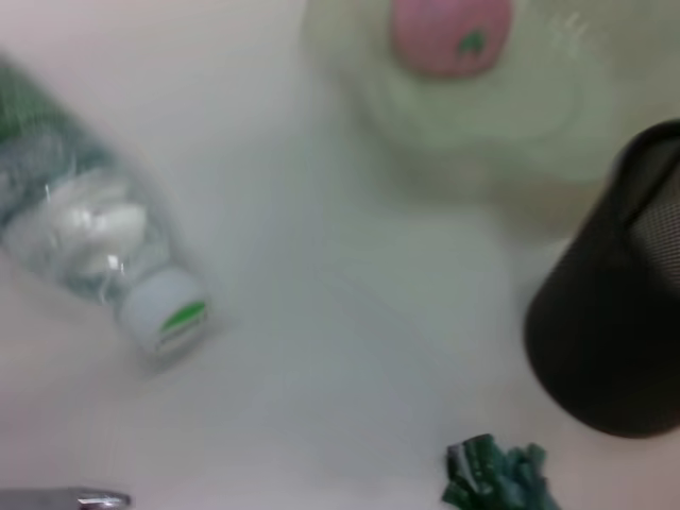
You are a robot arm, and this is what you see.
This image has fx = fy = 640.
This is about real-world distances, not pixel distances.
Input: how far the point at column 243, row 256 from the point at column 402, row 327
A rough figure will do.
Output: 81 mm
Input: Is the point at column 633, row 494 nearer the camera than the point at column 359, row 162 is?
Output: Yep
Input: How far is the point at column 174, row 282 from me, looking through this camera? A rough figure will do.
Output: 244 mm
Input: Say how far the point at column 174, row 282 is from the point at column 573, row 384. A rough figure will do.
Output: 159 mm
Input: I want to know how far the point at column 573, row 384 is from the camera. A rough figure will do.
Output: 254 mm
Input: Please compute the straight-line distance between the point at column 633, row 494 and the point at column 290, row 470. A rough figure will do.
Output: 133 mm
